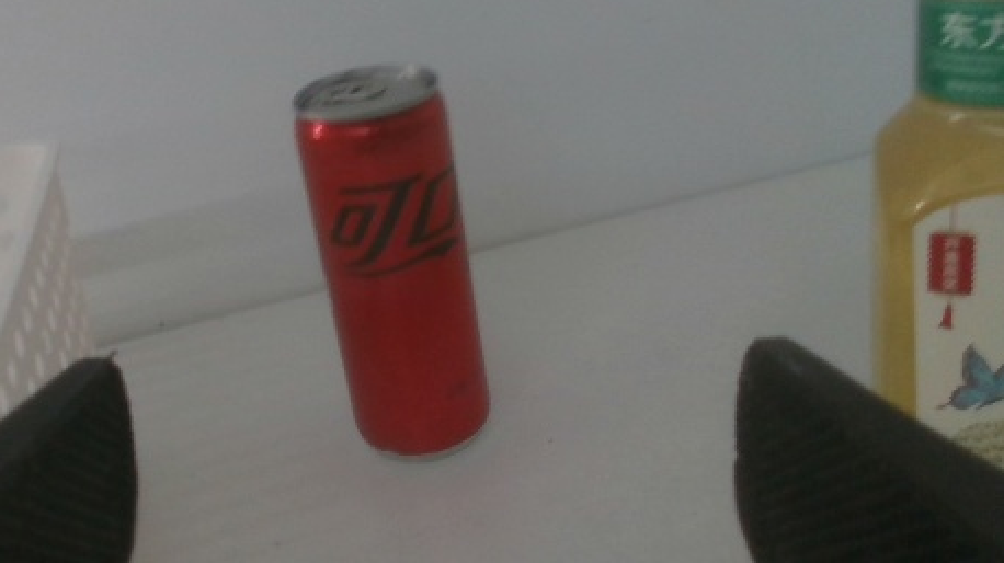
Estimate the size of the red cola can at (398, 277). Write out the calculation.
True span ≈ 15.8 cm
Edge pixels: (360, 68), (431, 454)
Span in pixels = √((431 − 360)² + (454 − 68)²) = 392 px
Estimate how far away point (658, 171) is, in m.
0.579
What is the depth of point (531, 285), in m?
0.533
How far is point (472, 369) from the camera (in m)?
0.403
